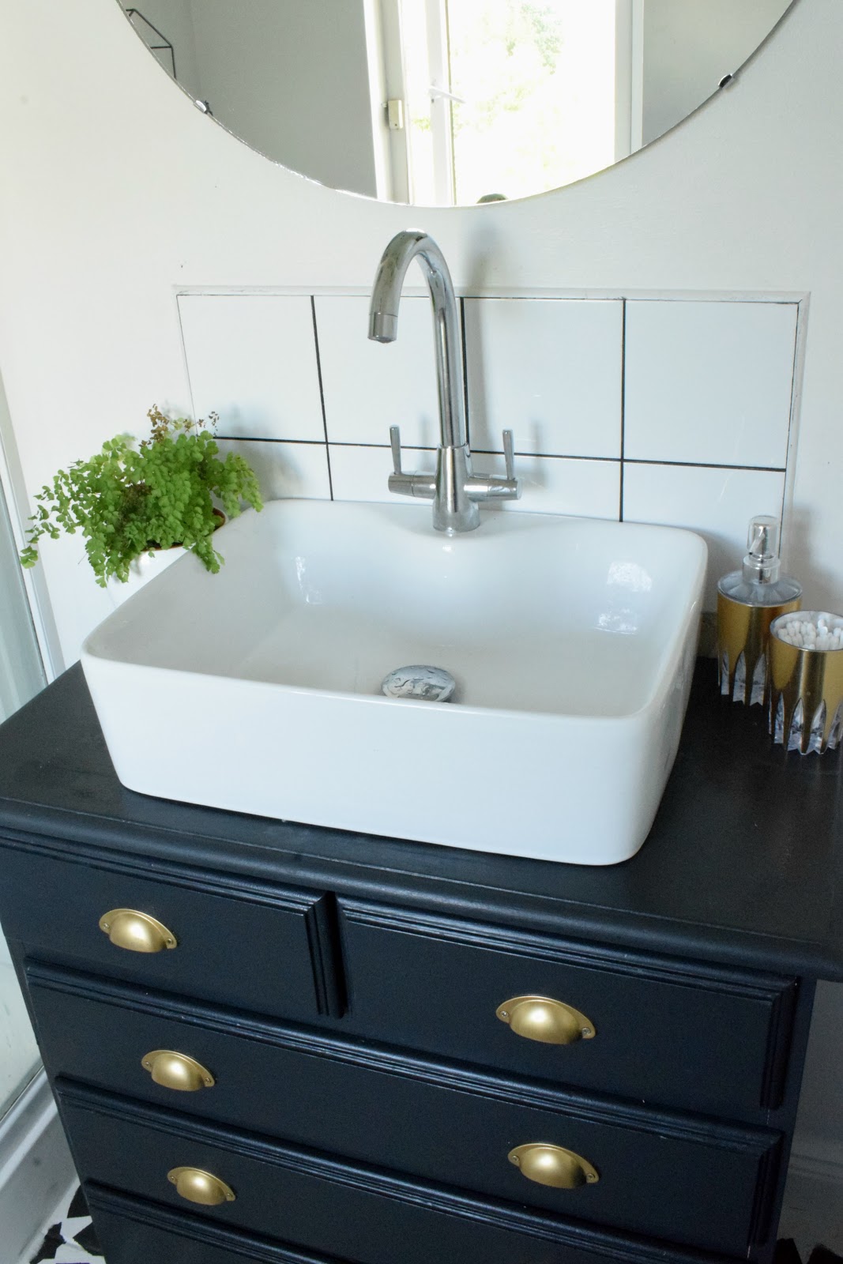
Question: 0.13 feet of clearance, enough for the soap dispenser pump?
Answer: nope

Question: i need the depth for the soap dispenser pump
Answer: 4.8 feet

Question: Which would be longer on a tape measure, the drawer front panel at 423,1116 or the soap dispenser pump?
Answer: the drawer front panel

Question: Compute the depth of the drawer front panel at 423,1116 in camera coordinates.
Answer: 4.8 feet

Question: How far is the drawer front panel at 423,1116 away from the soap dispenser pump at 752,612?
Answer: 1.7 feet

